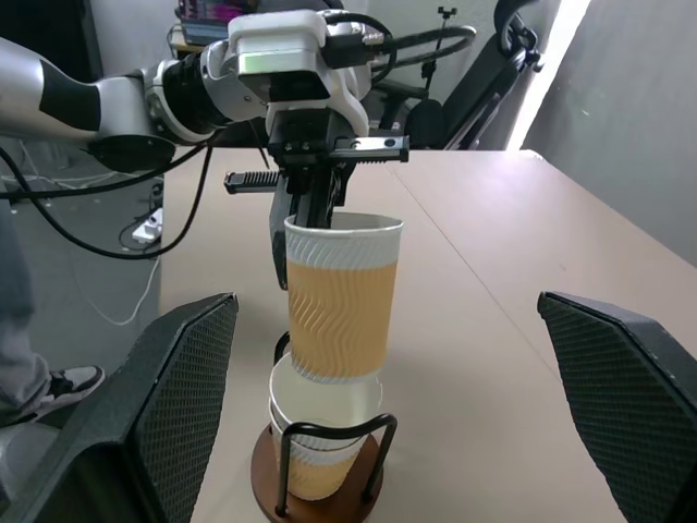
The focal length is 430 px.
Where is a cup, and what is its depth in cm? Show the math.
Position in the image: (342, 266)
Edge pixels: (289, 298), (392, 298)
Apparent span = 392 - 289 = 103 px
True span ~ 5.3 cm
Depth = focal length * true span / apparent span = 430 * 5.3 / 103 = 22.1 cm
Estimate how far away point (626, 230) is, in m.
0.73
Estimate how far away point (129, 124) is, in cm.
35.3
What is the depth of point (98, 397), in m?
0.06
